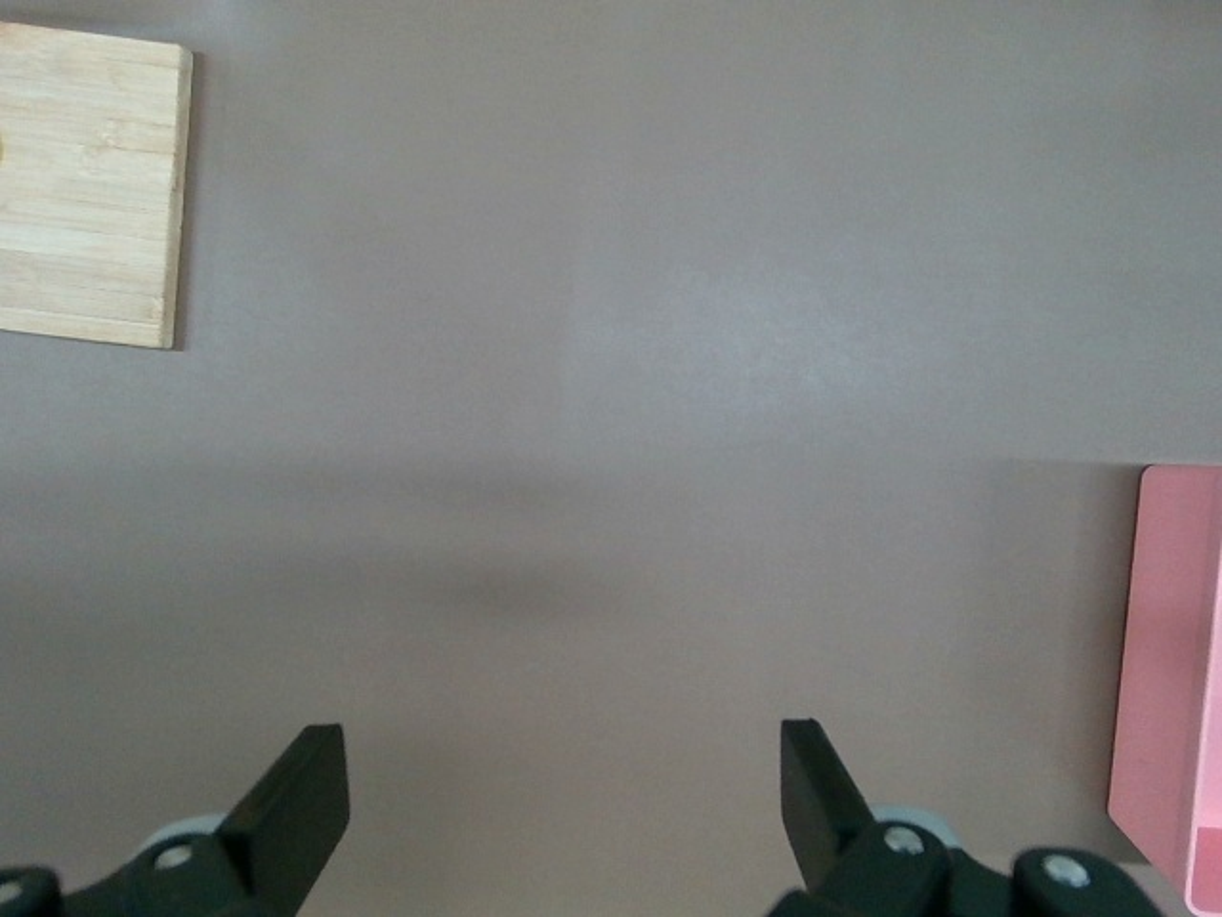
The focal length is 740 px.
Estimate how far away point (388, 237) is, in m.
0.601
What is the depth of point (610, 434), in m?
0.607
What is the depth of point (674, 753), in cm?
62.6
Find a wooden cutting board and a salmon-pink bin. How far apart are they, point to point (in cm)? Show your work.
Wooden cutting board: at (86, 180), depth ≈ 59.5 cm
Salmon-pink bin: at (1169, 669), depth ≈ 54.2 cm
Gap in the image plane ≈ 92.4 cm
Depth gap = 59.5 − 54.2 = 5.3 cm
Total distance = √(gap in the image plane² + depth gap²) = √(92.4² + 5.3²) = 92.6 cm
